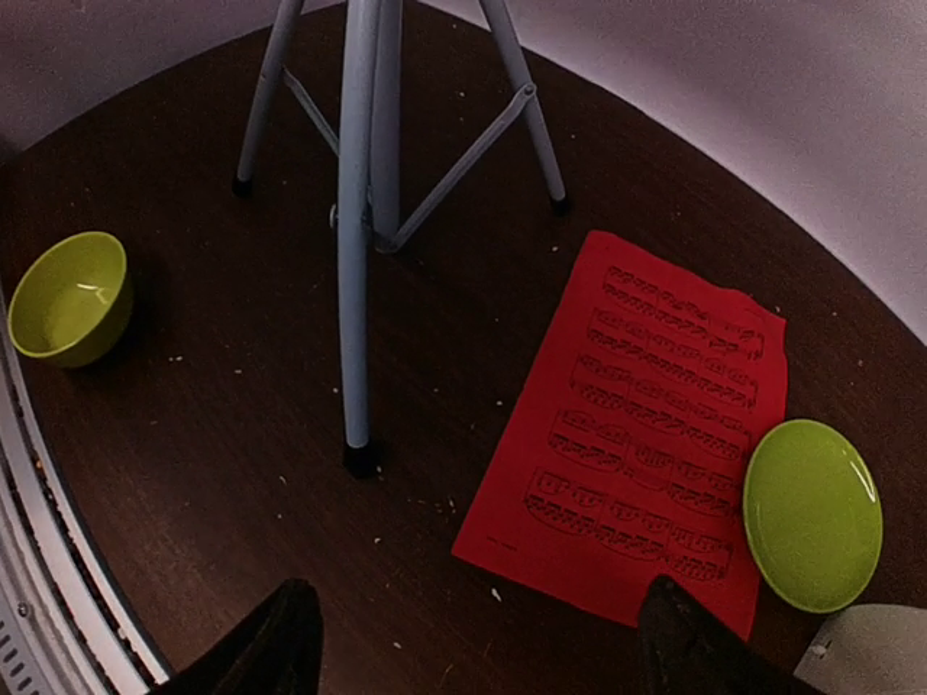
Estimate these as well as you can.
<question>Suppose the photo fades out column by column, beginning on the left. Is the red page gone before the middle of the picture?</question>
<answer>no</answer>
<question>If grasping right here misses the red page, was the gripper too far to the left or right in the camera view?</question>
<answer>left</answer>
